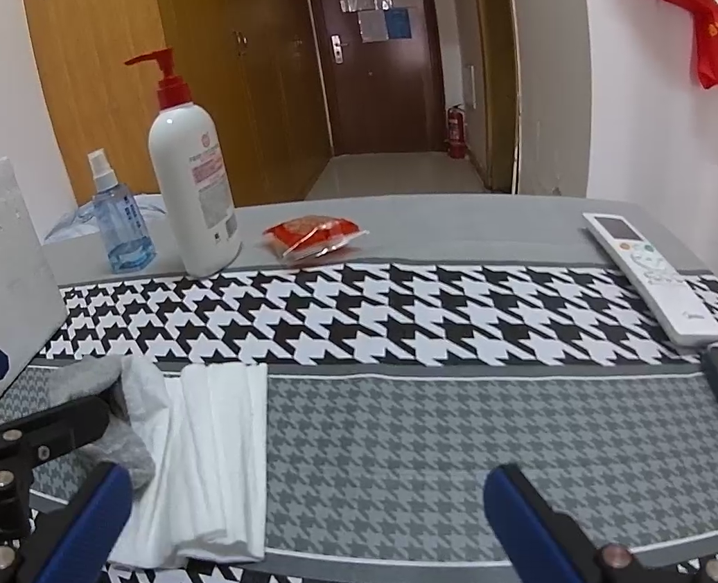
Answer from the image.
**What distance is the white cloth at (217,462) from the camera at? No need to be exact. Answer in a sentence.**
Relative to the camera, the white cloth at (217,462) sits at a depth of 16 cm.

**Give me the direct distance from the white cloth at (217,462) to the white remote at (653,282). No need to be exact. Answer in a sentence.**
Between the white cloth at (217,462) and the white remote at (653,282), the distance is 30 cm.

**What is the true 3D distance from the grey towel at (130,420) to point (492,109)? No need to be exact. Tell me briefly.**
Straight-line distance, the grey towel at (130,420) to point (492,109): 272 cm.

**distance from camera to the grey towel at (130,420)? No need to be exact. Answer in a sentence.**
In this image, the depth of the grey towel at (130,420) is roughly 18 cm.

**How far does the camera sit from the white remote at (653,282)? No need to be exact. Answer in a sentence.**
The distance from the camera to the white remote at (653,282) comes out to 26 cm.

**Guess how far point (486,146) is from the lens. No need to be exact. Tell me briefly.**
Measured from the camera, point (486,146) is 264 cm away.

